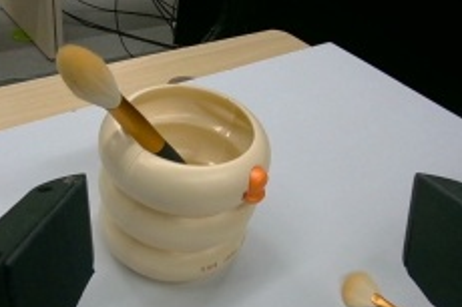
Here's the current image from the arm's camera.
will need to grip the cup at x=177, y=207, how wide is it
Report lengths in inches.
4.0in
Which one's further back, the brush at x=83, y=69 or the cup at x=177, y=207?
the cup
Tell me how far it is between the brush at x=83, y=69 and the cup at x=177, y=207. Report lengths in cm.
8.6cm
